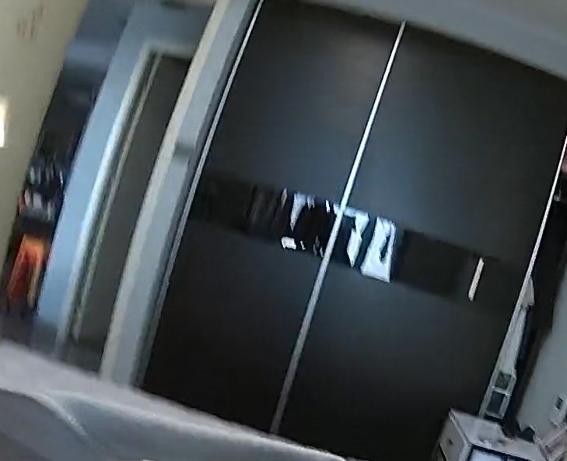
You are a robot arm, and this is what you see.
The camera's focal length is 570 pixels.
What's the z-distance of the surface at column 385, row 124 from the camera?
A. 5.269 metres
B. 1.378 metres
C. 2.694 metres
C
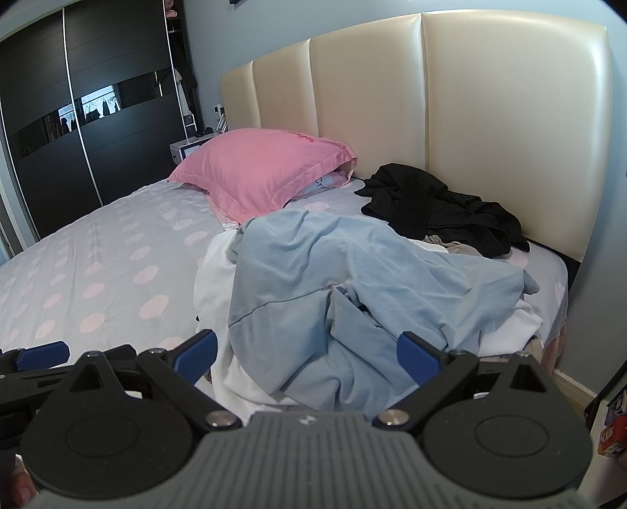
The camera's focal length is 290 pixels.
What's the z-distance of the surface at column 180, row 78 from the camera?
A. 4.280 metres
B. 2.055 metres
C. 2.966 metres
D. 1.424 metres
B
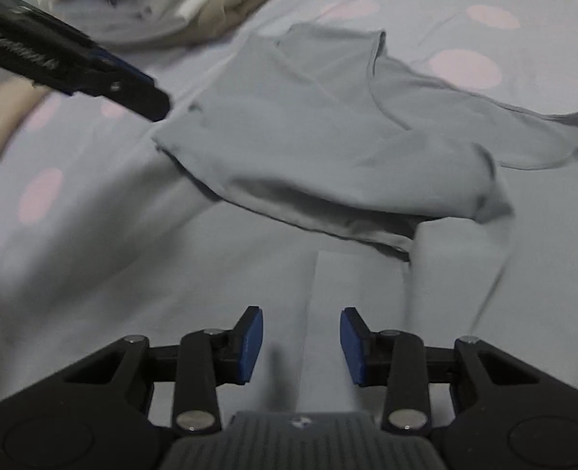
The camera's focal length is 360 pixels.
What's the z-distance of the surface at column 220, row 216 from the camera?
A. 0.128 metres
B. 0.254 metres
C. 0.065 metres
B
